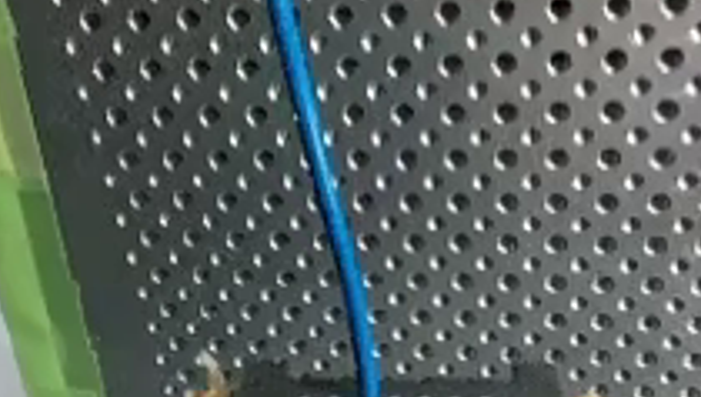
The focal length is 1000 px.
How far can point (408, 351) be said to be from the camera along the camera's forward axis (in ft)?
1.516

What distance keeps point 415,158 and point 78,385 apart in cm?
22.5

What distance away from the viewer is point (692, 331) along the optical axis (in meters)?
0.429

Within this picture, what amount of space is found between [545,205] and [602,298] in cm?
5.2

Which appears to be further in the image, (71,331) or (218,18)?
(71,331)

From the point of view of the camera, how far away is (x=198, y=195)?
43.9 cm

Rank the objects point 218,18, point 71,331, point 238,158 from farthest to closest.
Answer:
point 71,331, point 238,158, point 218,18

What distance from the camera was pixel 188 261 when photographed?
18.06 inches

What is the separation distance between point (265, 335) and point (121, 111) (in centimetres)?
12.3

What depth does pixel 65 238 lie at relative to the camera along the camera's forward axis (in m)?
0.465

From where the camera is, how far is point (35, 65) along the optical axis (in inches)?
16.57

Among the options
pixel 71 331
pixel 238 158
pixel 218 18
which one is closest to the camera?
pixel 218 18

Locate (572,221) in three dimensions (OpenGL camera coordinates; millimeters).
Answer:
(91, -10, -411)

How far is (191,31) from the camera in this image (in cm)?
39.9

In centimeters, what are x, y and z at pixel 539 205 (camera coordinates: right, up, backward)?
(7.7, -0.3, -41.0)

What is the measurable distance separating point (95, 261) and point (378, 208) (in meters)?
0.140

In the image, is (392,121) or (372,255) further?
(372,255)

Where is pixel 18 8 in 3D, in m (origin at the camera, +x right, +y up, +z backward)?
(-0.130, 0.074, -0.409)

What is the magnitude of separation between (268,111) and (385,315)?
4.37 inches

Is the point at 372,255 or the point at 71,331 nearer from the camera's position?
the point at 372,255

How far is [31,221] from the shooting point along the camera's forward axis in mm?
464

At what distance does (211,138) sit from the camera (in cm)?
42.3

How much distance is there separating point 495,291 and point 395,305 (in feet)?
0.152
